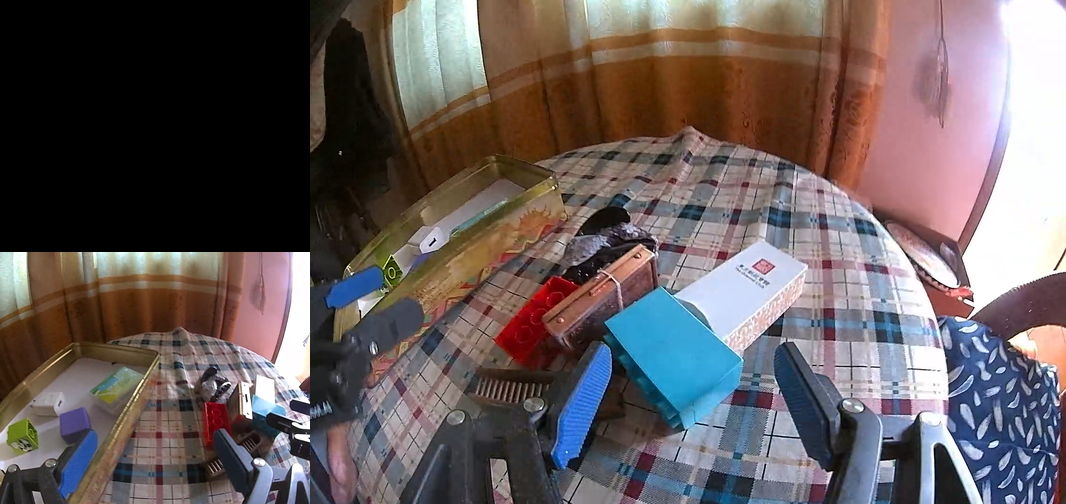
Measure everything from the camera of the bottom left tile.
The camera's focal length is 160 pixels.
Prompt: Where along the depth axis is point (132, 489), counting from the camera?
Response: 13.0 centimeters, roughly.

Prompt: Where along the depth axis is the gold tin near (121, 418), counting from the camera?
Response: 14.5 centimeters, roughly.

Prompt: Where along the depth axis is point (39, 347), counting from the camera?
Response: 65.0 centimeters, roughly.

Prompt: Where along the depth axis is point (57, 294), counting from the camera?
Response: 50.9 centimeters, roughly.

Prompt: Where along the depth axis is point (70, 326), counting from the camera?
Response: 62.9 centimeters, roughly.

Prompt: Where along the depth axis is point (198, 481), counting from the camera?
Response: 13.5 centimeters, roughly.

